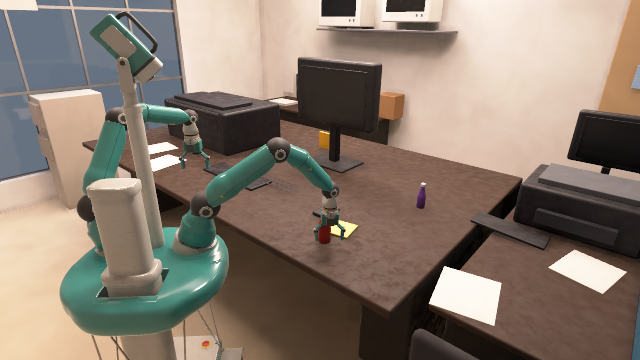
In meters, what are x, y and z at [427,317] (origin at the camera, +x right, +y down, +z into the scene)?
(0.519, 0.664, 1.797)

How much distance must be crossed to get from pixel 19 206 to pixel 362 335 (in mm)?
3573

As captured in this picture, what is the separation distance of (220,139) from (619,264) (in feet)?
7.826

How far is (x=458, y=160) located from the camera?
3.786 meters

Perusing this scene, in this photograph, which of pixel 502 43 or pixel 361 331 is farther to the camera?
pixel 502 43

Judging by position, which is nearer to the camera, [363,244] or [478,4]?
[363,244]

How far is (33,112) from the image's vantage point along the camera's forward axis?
10.709ft

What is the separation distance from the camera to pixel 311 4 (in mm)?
4436

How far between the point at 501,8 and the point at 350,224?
8.370 ft

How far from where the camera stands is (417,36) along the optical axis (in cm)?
369.8

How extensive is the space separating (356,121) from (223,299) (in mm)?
1440

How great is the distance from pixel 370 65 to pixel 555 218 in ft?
4.093

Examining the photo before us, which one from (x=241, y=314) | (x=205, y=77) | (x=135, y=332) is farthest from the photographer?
(x=205, y=77)

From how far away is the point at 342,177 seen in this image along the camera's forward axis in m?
2.395

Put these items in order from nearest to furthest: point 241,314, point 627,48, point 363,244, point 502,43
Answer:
1. point 363,244
2. point 241,314
3. point 627,48
4. point 502,43

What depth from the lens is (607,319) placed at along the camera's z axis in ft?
4.227

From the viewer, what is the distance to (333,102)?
2422 mm

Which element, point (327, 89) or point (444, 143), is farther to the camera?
point (444, 143)

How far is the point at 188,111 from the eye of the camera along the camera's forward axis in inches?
62.56

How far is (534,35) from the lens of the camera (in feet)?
10.012

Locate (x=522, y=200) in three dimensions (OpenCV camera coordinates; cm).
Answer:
(100.5, 10.2, 184.9)

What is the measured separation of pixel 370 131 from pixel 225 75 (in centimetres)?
321.3

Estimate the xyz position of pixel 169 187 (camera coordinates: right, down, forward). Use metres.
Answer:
(-0.897, 0.045, 2.221)
